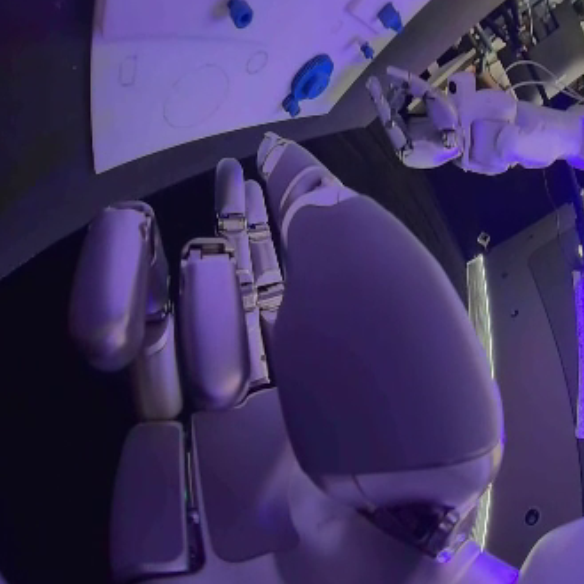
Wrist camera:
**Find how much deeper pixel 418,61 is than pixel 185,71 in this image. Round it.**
The gap is 29 cm.

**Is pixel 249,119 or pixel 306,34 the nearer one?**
Pixel 306,34, it seems.

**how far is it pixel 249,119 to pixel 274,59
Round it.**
It comes to 8 cm.

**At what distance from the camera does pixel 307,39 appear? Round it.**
About 18 cm.

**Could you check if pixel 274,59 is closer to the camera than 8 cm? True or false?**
false

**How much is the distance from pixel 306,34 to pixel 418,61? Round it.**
Around 47 cm.

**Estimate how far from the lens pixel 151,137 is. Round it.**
Depth: 18 cm.

